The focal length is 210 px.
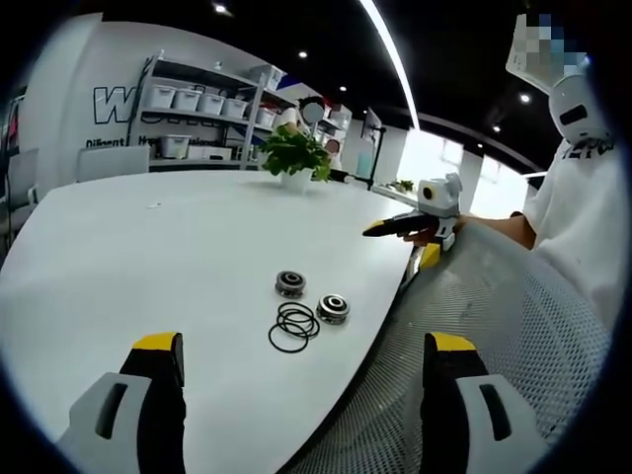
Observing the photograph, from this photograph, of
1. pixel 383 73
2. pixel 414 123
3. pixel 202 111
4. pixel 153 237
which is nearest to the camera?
pixel 153 237

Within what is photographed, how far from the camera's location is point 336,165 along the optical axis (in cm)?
212.3

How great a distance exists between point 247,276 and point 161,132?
266.5cm

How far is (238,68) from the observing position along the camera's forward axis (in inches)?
83.48

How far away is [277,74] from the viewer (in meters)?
2.313

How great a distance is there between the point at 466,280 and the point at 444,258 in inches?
4.81

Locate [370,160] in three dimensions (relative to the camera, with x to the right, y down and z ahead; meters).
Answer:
(0.663, -0.891, 2.163)

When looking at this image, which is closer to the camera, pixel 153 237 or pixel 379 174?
pixel 153 237

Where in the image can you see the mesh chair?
(494,316)

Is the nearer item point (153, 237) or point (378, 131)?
point (153, 237)

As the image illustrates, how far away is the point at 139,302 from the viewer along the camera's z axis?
0.597ft

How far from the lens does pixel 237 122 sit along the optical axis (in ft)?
7.095

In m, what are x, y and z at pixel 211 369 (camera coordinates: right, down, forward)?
(-0.091, 0.118, 0.148)

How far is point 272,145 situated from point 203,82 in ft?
7.296

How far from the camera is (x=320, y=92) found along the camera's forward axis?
12.379 ft

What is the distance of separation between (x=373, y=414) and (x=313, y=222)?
1.702 ft

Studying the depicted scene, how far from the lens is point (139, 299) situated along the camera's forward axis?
0.186 meters

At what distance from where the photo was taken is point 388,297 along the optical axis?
12.87 inches
